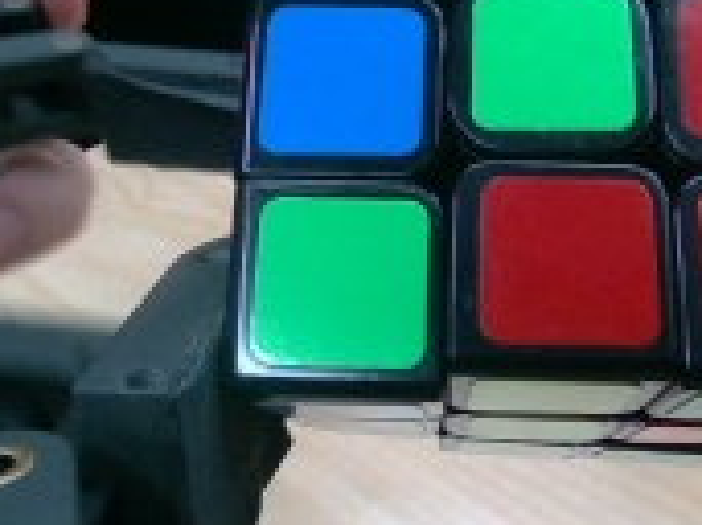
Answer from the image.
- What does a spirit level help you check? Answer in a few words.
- Whether a surface is level
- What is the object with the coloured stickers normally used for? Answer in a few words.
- Solving as a puzzle
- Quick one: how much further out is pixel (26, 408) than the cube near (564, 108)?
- 4.9 cm
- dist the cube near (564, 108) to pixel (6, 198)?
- 13.9 cm
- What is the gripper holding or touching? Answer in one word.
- Cube
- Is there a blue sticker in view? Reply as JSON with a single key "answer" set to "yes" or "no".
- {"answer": "yes"}
